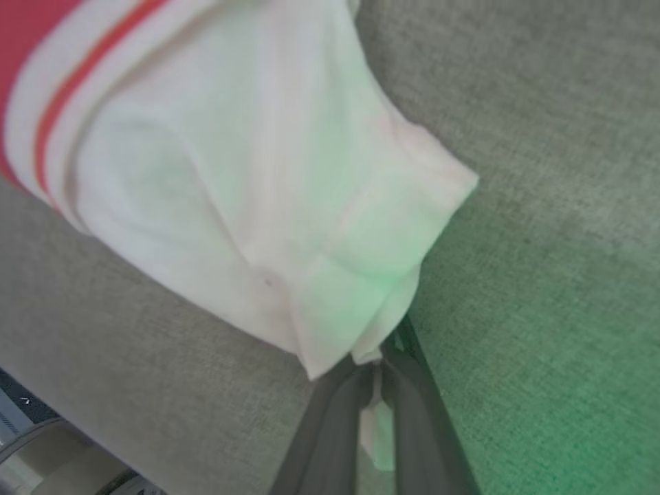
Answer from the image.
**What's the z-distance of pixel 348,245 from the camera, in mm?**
Somewhere near 65 mm.

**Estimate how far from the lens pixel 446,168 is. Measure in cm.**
6 cm, roughly.

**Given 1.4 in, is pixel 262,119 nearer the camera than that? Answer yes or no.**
No.

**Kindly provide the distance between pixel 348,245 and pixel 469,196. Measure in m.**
Roughly 0.03 m.

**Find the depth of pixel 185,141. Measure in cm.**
The camera is 7 cm from pixel 185,141.

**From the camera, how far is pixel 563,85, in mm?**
Approximately 57 mm.

